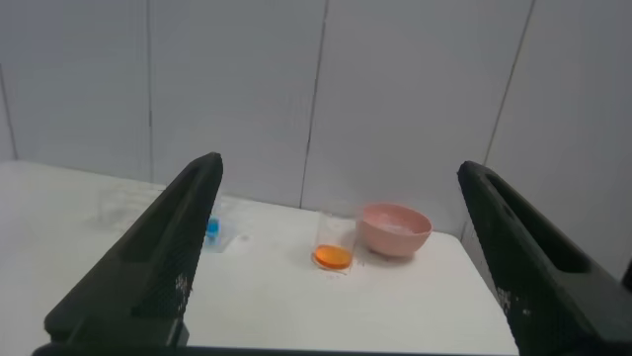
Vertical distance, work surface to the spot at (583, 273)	0.29 metres
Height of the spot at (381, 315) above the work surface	0.00 metres
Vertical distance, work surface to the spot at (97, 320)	0.28 metres
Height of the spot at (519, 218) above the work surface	0.29 metres
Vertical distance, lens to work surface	0.33 metres
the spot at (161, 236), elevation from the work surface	0.28 metres
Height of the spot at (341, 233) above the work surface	0.07 metres
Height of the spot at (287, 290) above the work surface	0.00 metres
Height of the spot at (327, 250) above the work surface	0.03 metres
